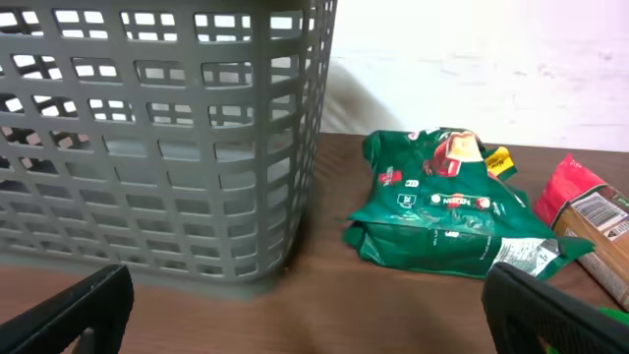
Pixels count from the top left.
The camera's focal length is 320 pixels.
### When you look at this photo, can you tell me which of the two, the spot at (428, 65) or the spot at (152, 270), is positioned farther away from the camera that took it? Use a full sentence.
Of the spot at (428, 65) and the spot at (152, 270), the camera is farther from the spot at (428, 65).

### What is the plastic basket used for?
Holding and carrying things

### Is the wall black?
No, it's white.

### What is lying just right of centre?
It is a shiny green packet.

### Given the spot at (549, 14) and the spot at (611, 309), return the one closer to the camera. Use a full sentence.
Weighing the spot at (549, 14) against the spot at (611, 309) for camera distance, the nearer is the spot at (611, 309).

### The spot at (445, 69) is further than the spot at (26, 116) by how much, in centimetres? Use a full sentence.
With the spot at (26, 116) set to zero depth, the spot at (445, 69) sits at 42.5 cm.

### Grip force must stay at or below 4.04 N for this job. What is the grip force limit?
The grip force limit is 4.04 N.

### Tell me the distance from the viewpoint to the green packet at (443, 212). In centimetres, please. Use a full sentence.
The green packet at (443, 212) lies at roughly 26.7 cm from the camera.

